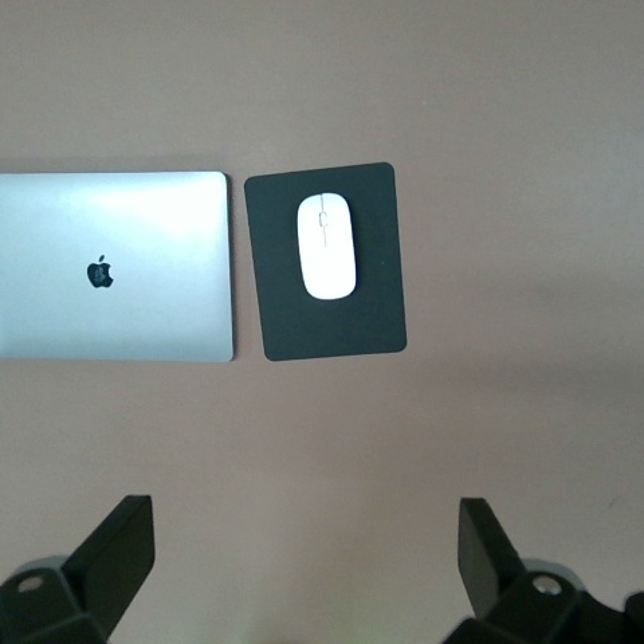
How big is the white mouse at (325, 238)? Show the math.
Actual span ≈ 11.4 cm
Opposite edges: (321, 193), (331, 299)
Span in the image = √((331 − 321)² + (299 − 193)²) = 106 px
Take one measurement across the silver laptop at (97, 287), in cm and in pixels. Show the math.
Actual span ≈ 21.1 cm
Opposite edges: (97, 173), (98, 358)
Span in the image = √((98 − 97)² + (358 − 173)²) = 185 px
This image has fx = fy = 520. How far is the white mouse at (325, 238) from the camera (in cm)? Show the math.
Distance from the camera = focal length × actual span / span in the image = 520 × 11.4 / 106 = 55.9 cm
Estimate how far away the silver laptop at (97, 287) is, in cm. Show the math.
Distance from the camera = focal length × actual span / span in the image = 520 × 21.1 / 185 = 59.3 cm
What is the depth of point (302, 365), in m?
0.603
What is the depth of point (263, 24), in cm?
53.5
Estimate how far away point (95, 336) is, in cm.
60.6
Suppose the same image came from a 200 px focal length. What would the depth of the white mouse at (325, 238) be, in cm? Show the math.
Distance from the camera = focal length × actual span / span in the image = 200 × 11.4 / 106 = 21.5 cm
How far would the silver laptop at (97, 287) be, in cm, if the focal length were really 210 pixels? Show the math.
Distance from the camera = focal length × actual span / span in the image = 210 × 21.1 / 185 = 24.0 cm
